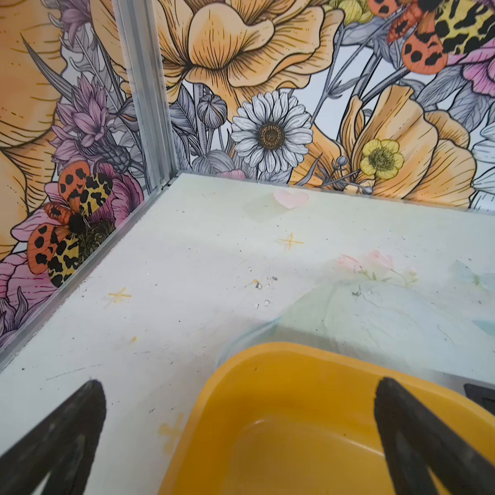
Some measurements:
Prompt: Tell me the sideways distance I'd have to cover to line up with the yellow tray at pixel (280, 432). Measure in m. Count left as positive.
Response: -0.026

Prompt: Robot self-check: advance 0.1 m in gripper direction; still short of the yellow tray?
Response: nope

